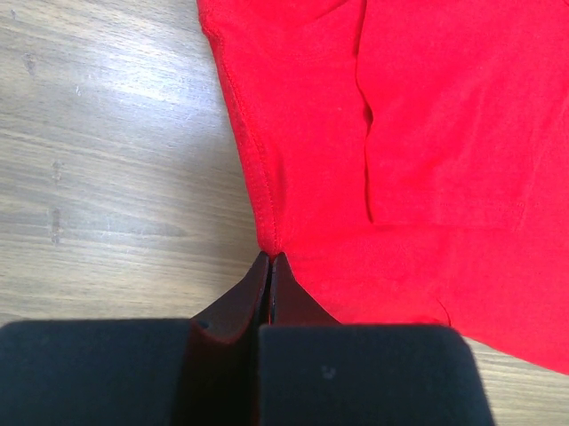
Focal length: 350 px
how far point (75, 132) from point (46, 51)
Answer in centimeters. Roughly 4.5 cm in a straight line.
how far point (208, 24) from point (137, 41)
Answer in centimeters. Roughly 4.4 cm in a straight line.
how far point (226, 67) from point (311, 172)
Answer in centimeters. Roughly 8.0 cm in a straight line.
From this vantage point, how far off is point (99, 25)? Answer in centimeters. I'd estimate 19.5 cm.
